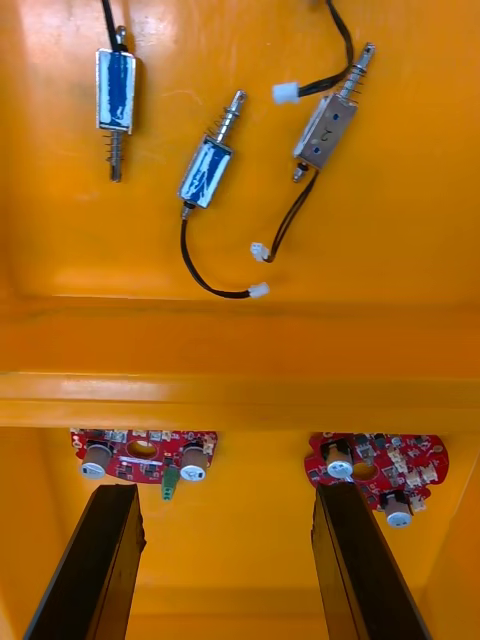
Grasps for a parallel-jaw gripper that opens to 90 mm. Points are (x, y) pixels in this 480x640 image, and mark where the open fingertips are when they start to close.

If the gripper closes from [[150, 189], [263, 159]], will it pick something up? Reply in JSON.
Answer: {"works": false, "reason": "blocked"}

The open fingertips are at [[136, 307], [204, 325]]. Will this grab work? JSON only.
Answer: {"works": false, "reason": "misses"}

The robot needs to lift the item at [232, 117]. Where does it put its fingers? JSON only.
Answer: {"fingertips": [[161, 195], [245, 193]]}

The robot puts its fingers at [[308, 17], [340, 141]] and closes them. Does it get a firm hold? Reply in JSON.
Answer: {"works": true}

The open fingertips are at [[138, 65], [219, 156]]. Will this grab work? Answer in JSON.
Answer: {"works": false, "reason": "misses"}

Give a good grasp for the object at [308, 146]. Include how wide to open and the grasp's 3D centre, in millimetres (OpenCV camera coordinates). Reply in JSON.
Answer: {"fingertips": [[220, 139], [379, 46]], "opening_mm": 70, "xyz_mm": [26, -86, 156]}

